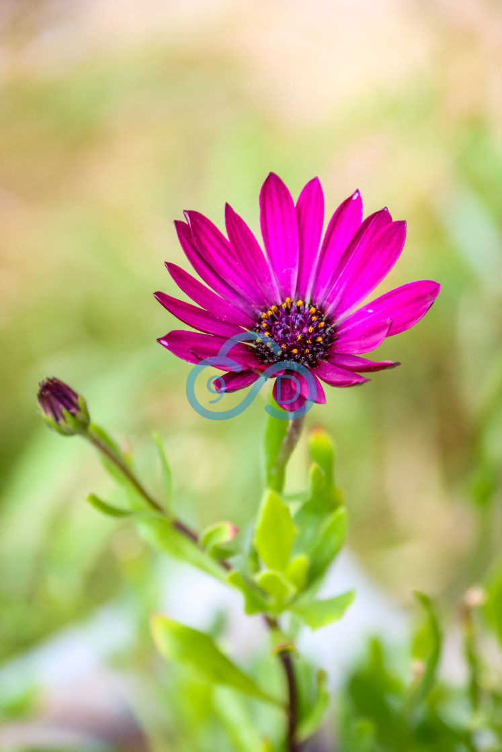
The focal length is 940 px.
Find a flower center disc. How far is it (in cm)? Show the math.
Pixel: (294, 333)
Edges: (253, 330), (332, 334)
Size in the image = sqrt((332 - 253)**2 + (334 - 330)**2) = 79 px
Actual size ~ 1.6 cm
Distance from the camera = focal length * actual size / size in the image = 940 * 1.6 / 79 = 19.0 cm
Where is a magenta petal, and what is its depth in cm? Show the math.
Pixel: (279, 232)
Edges: (271, 172), (289, 297)
Size in the image = sqrt((289 - 271)**2 + (297 - 172)**2) = 126 px
Actual size ~ 2.4 cm
Distance from the camera = focal length * actual size / size in the image = 940 * 2.4 / 126 = 17.9 cm
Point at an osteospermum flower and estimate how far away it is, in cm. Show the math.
Pixel: (293, 290)
Edges: (155, 295), (437, 286)
Size in the image = sqrt((437 - 155)**2 + (295 - 286)**2) = 282 px
Actual size ~ 5.4 cm
Distance from the camera = focal length * actual size / size in the image = 940 * 5.4 / 282 = 18.0 cm
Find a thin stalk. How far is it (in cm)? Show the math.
Pixel: (194, 538)
Edges: (90, 432), (298, 750)
Size in the image = sqrt((298 - 90)**2 + (750 - 432)**2) = 380 px
Actual size ~ 7.3 cm
Distance from the camera = focal length * actual size / size in the image = 940 * 7.3 / 380 = 18.1 cm
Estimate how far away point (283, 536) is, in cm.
17.4
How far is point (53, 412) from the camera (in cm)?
17.4
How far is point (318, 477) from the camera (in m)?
0.178
